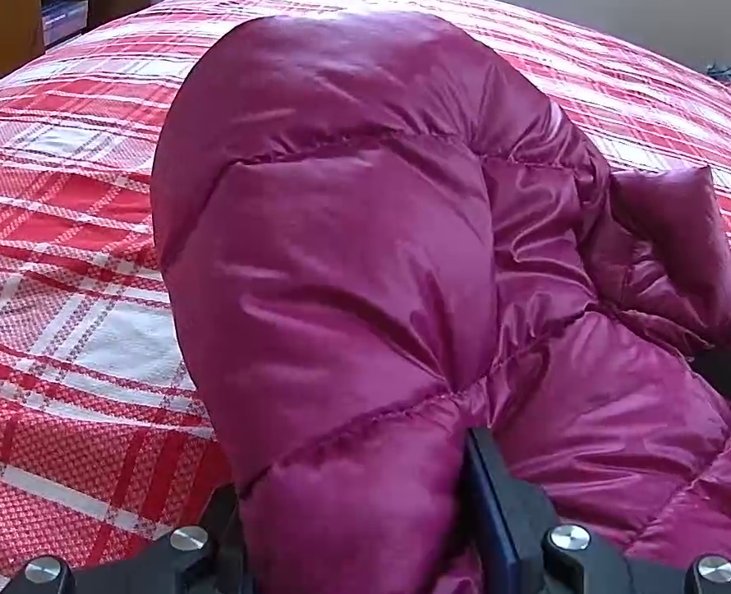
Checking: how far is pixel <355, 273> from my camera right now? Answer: 10.7 centimeters
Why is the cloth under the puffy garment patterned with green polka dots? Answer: It isn't; the cloth has a red and white plaid pattern.
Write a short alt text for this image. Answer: A gripper holding a puffy magenta garment over a checked bedspread.
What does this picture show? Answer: A shiny magenta quilted puffer garment lies on a red and white plaid cloth, with the dark jaws of a gripper around part of it at the bottom.
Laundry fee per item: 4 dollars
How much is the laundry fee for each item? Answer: The laundry fee is 4 dollars per item.
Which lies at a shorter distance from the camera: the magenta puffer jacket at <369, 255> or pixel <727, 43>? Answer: The magenta puffer jacket at <369, 255>
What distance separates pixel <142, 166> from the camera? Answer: 29.7 centimeters
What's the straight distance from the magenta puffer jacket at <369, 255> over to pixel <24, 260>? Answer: 20.0 centimeters
